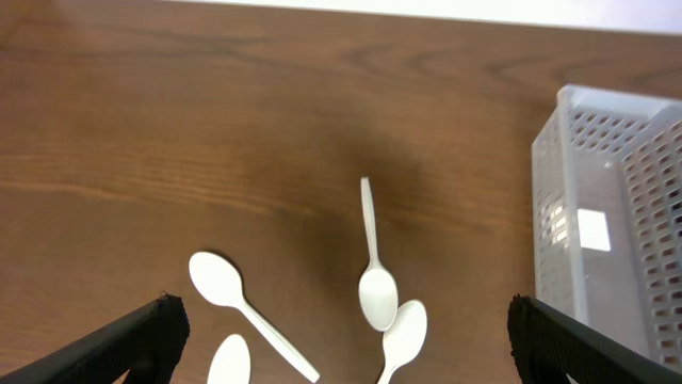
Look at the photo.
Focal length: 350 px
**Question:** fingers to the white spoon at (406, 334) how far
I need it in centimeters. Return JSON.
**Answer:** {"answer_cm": 25.7}

